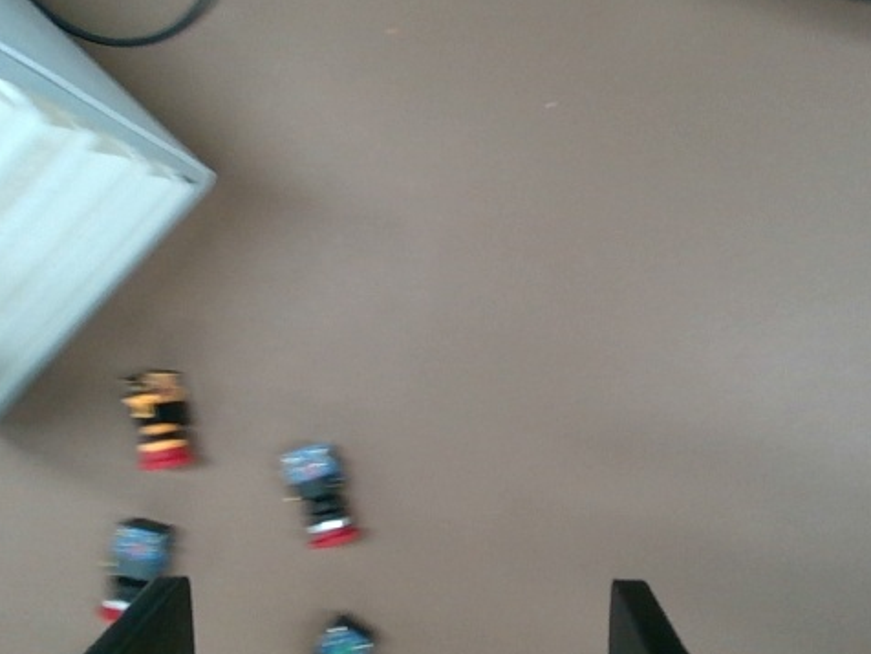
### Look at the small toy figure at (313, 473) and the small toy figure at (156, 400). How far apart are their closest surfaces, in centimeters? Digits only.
6.9

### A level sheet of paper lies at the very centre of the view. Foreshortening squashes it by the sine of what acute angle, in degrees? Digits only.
85

